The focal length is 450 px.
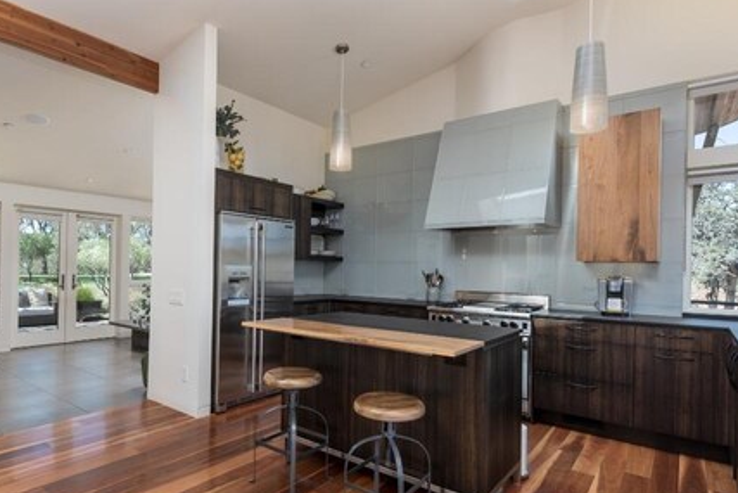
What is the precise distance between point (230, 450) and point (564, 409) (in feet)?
8.55

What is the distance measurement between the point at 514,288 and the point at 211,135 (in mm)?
3131

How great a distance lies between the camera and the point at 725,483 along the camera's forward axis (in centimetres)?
288

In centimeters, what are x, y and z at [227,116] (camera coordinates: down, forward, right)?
(-117, 411, -132)

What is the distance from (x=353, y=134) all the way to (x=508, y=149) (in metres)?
2.21

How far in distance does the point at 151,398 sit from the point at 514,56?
4681 mm

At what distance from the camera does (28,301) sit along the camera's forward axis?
647 cm

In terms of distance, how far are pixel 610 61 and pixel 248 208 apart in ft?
11.2

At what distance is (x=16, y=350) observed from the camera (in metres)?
6.12

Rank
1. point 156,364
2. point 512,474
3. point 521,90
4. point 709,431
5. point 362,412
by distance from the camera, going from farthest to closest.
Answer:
point 521,90
point 156,364
point 709,431
point 512,474
point 362,412

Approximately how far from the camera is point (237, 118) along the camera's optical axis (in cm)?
420

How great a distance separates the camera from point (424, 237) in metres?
5.19

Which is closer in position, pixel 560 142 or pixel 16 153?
pixel 560 142

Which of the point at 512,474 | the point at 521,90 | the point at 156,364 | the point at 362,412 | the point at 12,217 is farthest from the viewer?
the point at 12,217

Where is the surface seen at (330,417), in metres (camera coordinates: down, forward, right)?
(1.10, 2.81, -0.25)

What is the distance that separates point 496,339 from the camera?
2.38 meters

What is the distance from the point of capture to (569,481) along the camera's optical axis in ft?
9.08

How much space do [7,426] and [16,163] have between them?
3985mm

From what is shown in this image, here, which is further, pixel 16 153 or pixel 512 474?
pixel 16 153

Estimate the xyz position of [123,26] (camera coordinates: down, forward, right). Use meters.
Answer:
(-1.73, 3.52, -1.96)

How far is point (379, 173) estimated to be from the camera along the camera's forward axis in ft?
18.3

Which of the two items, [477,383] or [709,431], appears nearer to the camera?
[477,383]

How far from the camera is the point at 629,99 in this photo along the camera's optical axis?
4184 mm
